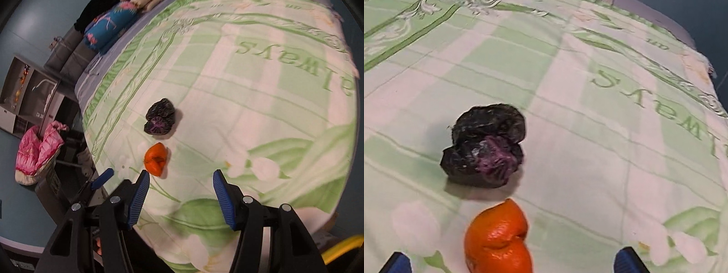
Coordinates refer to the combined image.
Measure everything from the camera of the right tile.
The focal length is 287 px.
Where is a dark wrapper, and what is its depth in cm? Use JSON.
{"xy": [486, 150], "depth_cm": 22.6}
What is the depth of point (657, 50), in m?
0.62
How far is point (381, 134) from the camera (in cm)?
27.0
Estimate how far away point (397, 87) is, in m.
0.33
